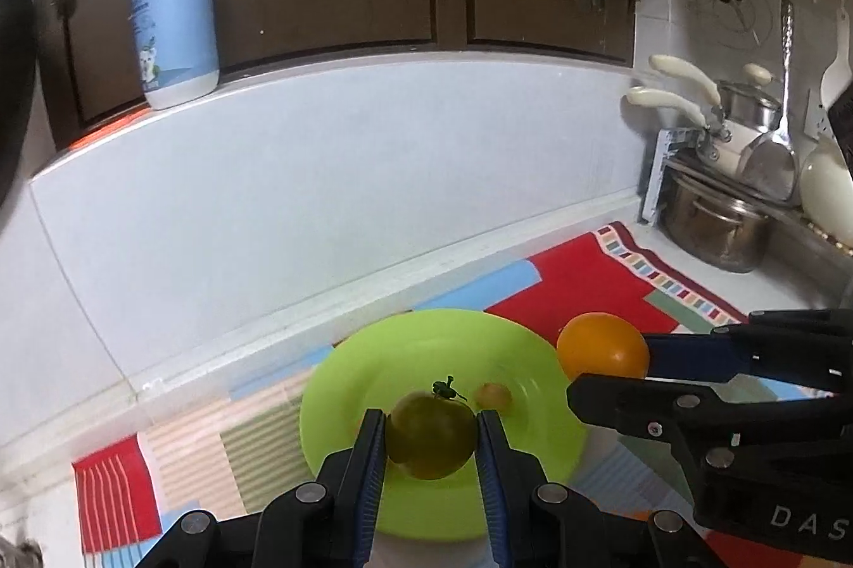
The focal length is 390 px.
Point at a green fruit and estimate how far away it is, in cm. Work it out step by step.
Pixel: (429, 430)
Endpoints: (389, 458), (469, 409)
Apparent span = √((469 - 389)² + (458 - 409)²) = 94 px
Real span ≈ 2.7 cm
Depth = focal length · real span / apparent span = 390 · 2.7 / 94 = 11.2 cm
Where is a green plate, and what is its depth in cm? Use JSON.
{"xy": [401, 353], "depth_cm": 34.0}
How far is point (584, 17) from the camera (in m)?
0.38
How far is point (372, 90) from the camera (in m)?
0.26
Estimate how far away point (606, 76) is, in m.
0.38
